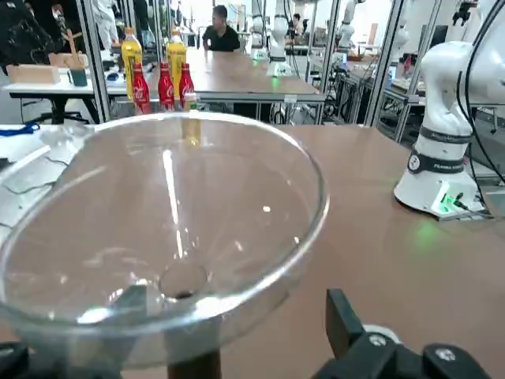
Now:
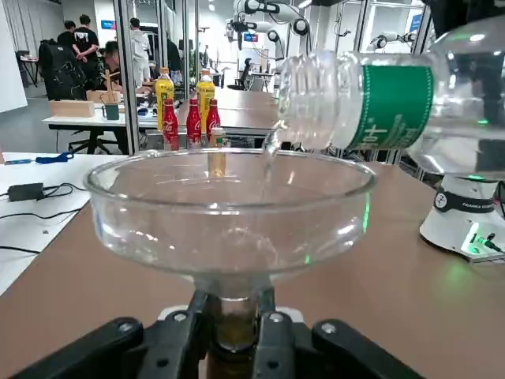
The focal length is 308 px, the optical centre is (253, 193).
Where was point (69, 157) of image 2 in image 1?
[34, 128]
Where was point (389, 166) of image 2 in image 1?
[367, 128]
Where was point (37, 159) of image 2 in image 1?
[0, 132]
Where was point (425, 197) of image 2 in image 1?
[400, 159]
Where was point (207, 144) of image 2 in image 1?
[181, 111]
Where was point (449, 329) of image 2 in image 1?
[416, 285]
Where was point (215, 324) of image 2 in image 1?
moved
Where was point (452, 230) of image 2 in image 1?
[424, 191]
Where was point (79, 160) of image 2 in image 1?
[45, 132]
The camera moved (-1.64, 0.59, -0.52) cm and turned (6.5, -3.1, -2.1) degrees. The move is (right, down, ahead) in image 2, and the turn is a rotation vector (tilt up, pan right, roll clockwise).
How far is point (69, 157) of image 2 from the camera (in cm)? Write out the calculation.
In image 1: (34, 128)
Lens distortion: small
With the camera's turn undone = (34, 128) rotated by (-6.5, 3.1, 2.1) degrees = (64, 158)
Parallax in x = 64 - 69 = -5 px, too small to triangulate
Estimated depth ≈ 126.0 cm
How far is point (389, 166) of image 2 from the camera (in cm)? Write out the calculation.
In image 1: (367, 128)
Lens distortion: small
With the camera's turn undone = (367, 128) rotated by (-6.5, 3.1, 2.1) degrees = (386, 167)
Parallax in x = 386 - 389 = -3 px, too small to triangulate
Estimated depth ≈ 140.8 cm
